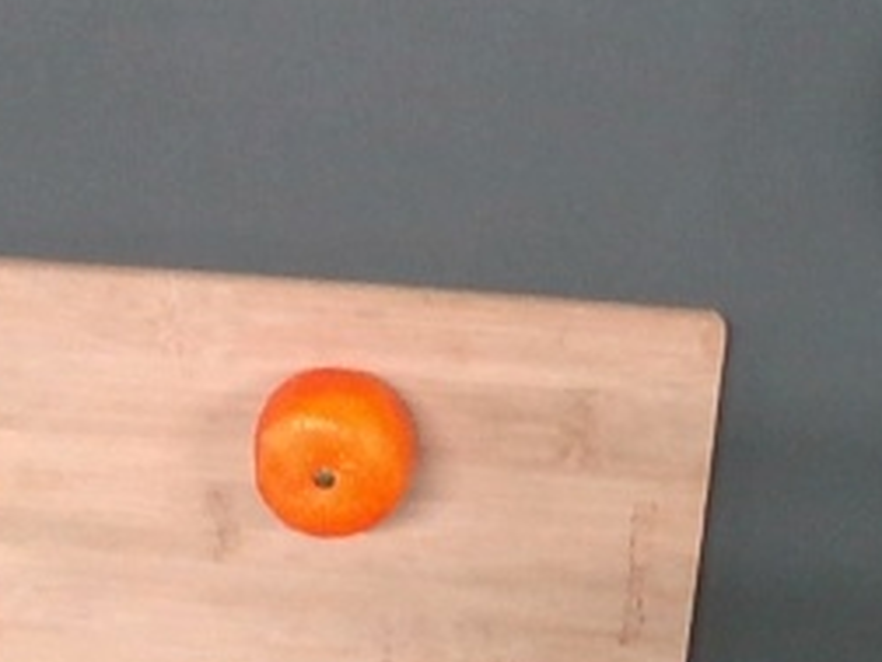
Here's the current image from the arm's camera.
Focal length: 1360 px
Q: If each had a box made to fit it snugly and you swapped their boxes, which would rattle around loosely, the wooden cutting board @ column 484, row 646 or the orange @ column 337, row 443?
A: the orange
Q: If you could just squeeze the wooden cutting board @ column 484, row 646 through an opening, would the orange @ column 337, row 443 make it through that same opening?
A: yes
